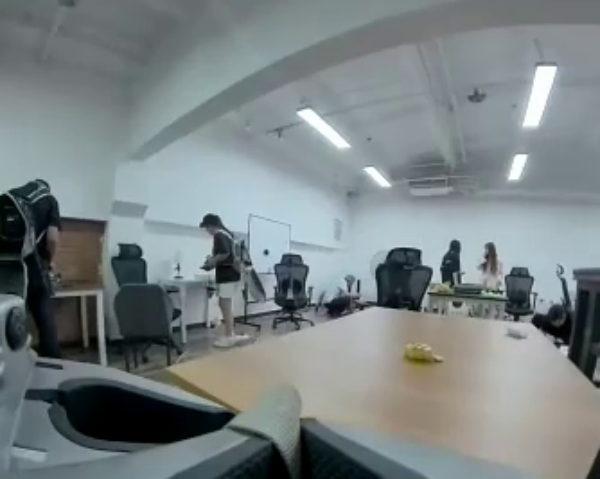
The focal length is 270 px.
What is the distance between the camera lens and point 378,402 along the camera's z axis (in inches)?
15.13

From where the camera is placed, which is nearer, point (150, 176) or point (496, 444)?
point (496, 444)

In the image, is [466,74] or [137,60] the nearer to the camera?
[137,60]

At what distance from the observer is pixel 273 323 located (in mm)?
4383

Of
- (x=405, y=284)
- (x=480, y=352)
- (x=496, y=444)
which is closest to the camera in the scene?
(x=496, y=444)

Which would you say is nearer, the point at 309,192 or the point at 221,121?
the point at 221,121

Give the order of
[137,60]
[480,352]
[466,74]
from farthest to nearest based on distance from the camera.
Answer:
1. [466,74]
2. [137,60]
3. [480,352]

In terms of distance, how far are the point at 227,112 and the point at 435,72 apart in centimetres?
271.9

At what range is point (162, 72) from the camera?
7.960 ft

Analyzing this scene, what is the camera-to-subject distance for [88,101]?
8.409ft

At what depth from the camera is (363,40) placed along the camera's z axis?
1.32 metres

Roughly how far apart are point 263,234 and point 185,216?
1.37 metres

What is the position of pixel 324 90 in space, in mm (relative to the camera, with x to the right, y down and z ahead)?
(347, -2132, 3742)

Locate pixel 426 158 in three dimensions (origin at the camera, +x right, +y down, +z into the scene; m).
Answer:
(2.771, -1.841, 5.751)

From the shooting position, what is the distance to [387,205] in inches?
251.41

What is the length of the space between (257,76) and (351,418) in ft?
6.26

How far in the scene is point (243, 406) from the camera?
0.36m

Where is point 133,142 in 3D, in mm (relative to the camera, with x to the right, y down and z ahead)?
(-1806, -1128, 2711)

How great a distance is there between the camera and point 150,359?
2534mm

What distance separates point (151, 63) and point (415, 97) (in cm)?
346.9

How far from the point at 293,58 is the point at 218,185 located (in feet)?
9.49

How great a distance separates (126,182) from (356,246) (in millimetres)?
5110

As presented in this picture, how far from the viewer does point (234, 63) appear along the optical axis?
69.20 inches
